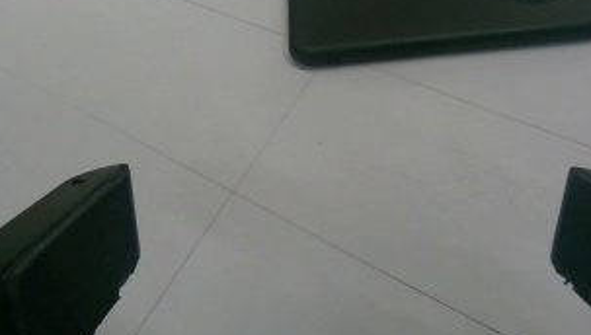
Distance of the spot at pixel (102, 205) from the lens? 0.079 m.
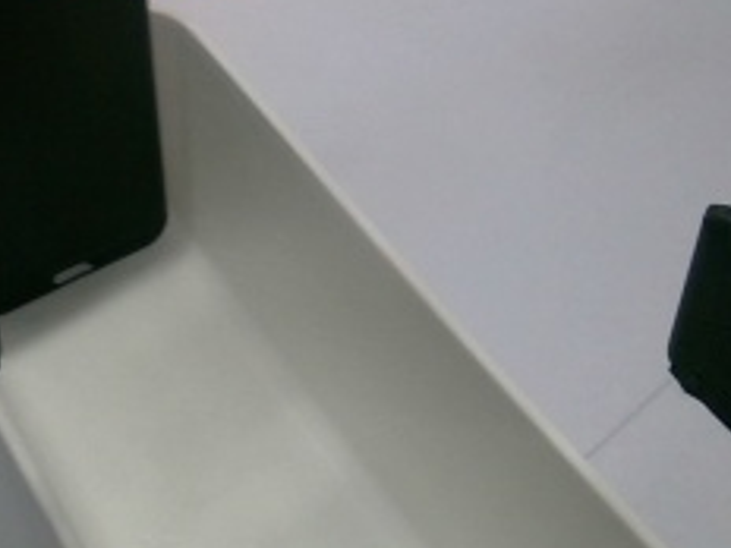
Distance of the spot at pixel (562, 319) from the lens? 0.284 m.
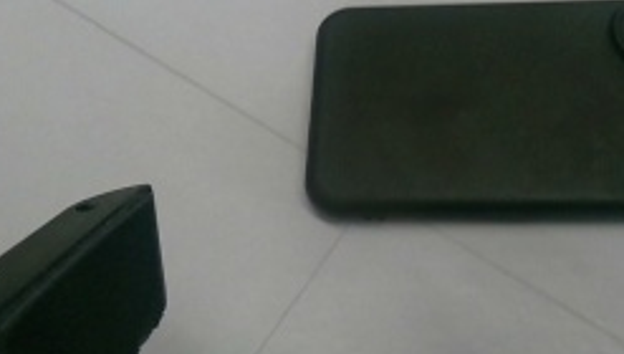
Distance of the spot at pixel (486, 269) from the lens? 0.164 m.
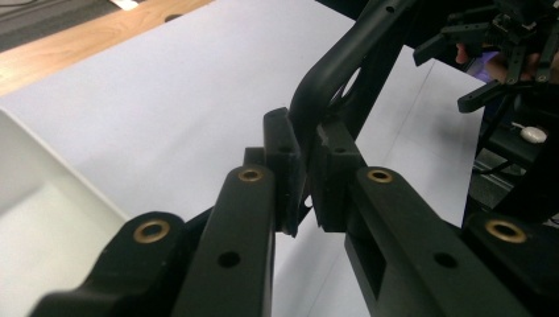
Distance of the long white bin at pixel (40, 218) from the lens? 0.243 m.
